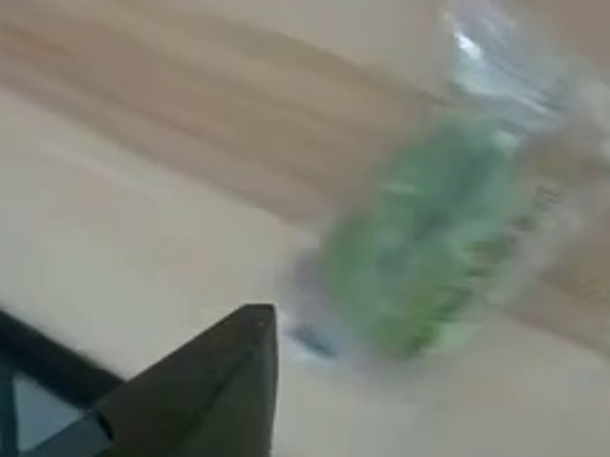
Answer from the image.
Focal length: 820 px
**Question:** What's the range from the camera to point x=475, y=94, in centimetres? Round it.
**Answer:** 12

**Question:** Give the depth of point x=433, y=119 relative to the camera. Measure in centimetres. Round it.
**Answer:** 12

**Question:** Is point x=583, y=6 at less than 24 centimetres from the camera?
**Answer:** Yep.

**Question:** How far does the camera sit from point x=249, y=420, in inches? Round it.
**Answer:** 4

